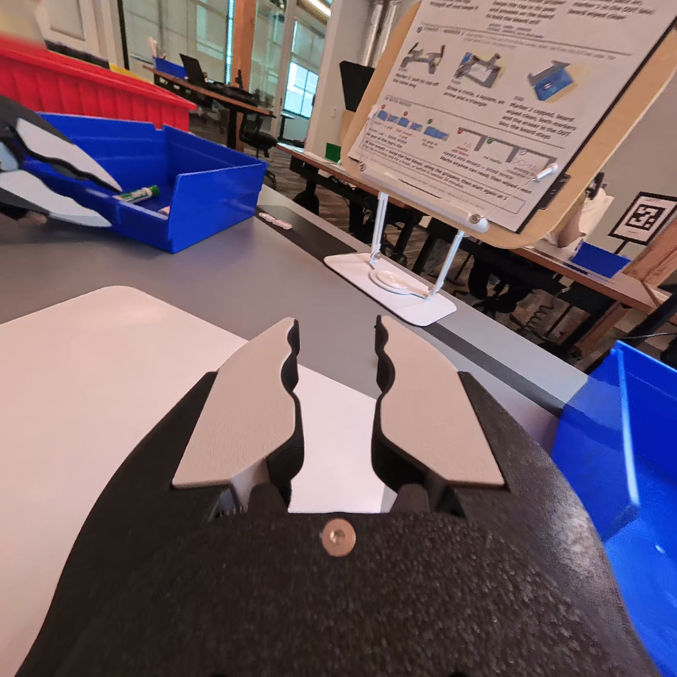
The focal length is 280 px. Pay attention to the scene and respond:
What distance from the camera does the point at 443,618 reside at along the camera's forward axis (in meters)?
0.041

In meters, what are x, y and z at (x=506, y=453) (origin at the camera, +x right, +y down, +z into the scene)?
(0.040, 0.027, 0.068)

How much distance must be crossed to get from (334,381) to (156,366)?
0.156 metres

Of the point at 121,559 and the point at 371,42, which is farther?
the point at 371,42

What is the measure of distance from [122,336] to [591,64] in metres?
0.541

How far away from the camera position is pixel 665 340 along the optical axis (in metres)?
3.030

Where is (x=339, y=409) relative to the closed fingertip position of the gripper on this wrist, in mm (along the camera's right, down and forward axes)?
(1, 73, 114)

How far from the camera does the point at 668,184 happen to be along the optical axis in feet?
13.404

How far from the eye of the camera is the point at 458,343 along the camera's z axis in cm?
42.8

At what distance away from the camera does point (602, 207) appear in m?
1.758

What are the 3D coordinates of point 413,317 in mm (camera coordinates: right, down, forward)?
(116, -33, 441)

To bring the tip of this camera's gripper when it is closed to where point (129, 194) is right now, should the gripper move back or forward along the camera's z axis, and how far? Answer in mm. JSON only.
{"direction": "forward", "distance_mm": 302}

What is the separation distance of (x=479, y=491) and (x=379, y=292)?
433 mm

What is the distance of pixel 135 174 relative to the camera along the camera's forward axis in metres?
0.508

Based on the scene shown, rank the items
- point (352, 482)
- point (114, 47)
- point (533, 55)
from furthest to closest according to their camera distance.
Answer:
point (114, 47) → point (533, 55) → point (352, 482)

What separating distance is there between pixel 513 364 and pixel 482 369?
7.6 centimetres

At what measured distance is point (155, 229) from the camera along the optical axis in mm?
356

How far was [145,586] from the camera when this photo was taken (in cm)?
4.4

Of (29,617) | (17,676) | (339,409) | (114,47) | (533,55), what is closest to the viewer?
(17,676)

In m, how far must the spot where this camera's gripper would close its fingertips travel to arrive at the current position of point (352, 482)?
0.130

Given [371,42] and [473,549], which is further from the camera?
[371,42]

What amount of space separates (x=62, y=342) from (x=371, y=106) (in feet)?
1.633

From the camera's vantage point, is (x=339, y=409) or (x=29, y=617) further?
(x=339, y=409)

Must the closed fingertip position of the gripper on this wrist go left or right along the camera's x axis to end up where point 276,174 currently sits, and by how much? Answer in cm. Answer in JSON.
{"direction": "left", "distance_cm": 95.7}

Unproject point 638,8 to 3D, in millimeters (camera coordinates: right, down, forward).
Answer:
(296, -326, 280)

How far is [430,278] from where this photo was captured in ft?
8.943

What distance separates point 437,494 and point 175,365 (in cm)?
24.1
